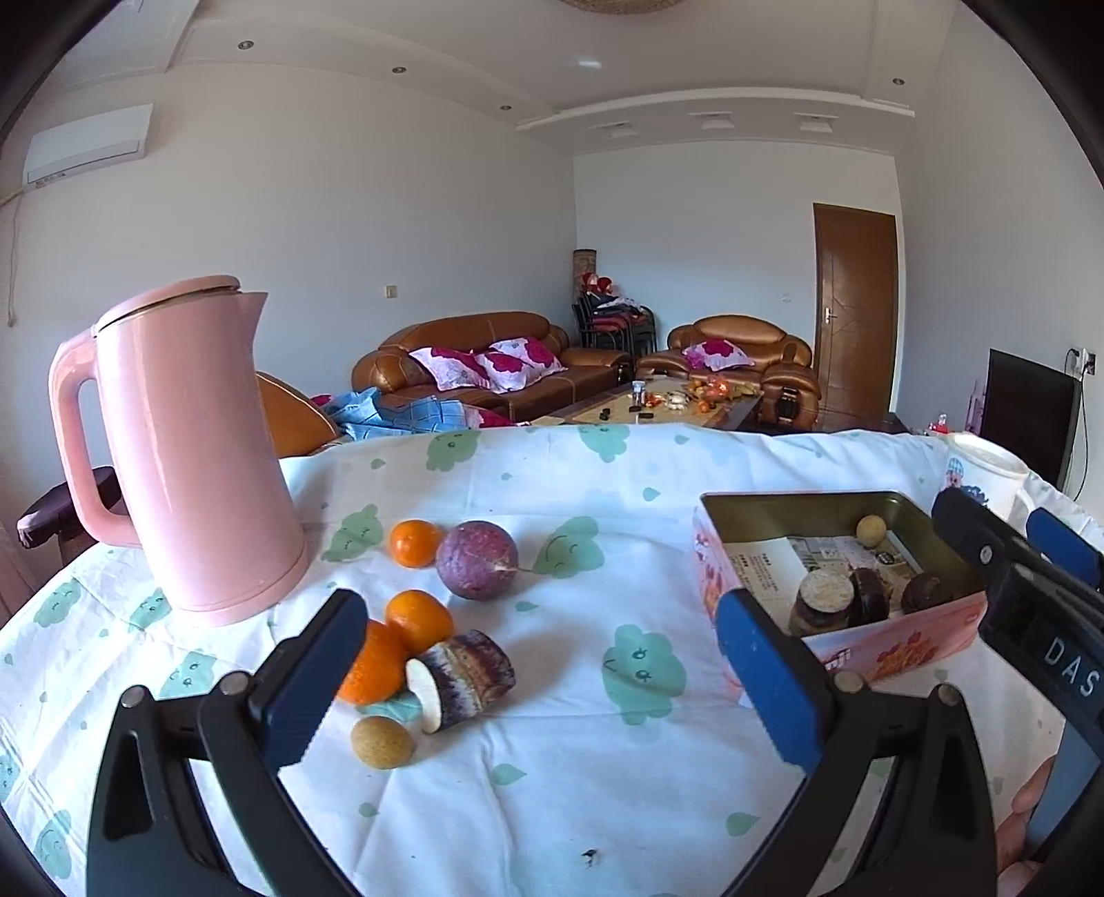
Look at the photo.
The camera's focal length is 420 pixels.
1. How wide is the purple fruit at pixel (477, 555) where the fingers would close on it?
roughly 4.9 cm
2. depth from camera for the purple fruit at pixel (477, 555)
24.6 cm or so.
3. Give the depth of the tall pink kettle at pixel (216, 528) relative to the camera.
Estimated at 21.9 cm.
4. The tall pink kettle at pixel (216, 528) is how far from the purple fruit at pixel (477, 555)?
That's roughly 18.0 cm.
